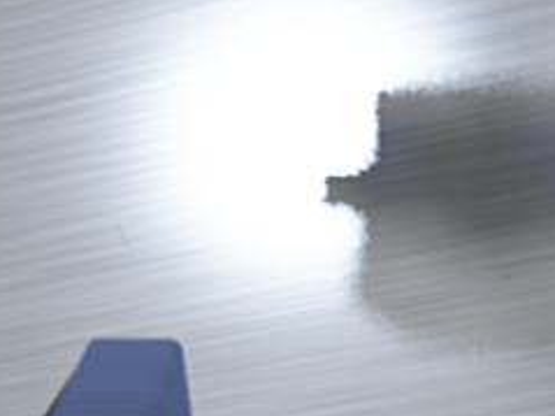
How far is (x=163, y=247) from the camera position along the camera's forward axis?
0.206m

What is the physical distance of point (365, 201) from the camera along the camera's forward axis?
7.64 inches

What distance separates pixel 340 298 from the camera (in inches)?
7.86

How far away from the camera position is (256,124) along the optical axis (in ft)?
0.642

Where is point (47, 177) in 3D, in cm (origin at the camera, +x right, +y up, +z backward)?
(-4.8, 0.7, -20.8)

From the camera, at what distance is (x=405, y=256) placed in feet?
0.639

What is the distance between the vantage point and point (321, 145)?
194 mm

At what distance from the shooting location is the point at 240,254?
202 millimetres

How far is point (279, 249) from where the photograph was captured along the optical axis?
20.0 centimetres

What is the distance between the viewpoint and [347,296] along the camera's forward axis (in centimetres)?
19.9

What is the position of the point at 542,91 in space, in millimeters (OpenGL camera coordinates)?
(53, 23, -181)
